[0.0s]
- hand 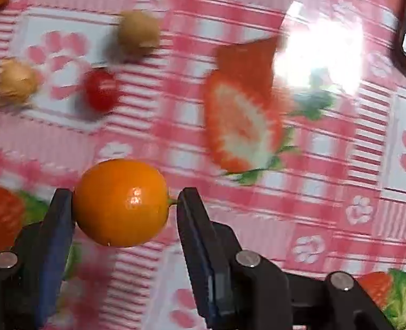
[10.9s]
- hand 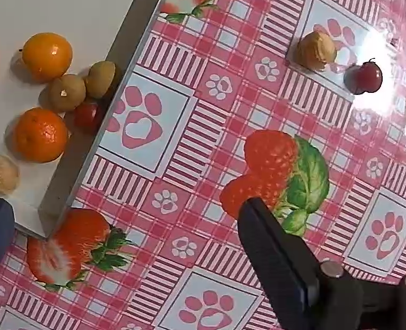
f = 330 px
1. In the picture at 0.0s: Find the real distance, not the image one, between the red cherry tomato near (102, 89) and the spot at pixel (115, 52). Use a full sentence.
The vector from the red cherry tomato near (102, 89) to the spot at pixel (115, 52) has a length of 2 centimeters.
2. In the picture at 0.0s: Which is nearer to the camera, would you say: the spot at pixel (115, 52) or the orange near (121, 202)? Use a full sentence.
Weighing the spot at pixel (115, 52) against the orange near (121, 202) for camera distance, the nearer is the orange near (121, 202).
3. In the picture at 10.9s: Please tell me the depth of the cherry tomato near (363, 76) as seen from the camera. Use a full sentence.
Seen from the camera, the cherry tomato near (363, 76) lies at a depth of 24 centimeters.
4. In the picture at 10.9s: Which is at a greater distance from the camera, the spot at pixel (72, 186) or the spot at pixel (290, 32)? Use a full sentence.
Between the spot at pixel (72, 186) and the spot at pixel (290, 32), the more distant from the lens is the spot at pixel (290, 32).
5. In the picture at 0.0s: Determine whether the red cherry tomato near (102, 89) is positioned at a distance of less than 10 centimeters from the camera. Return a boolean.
false
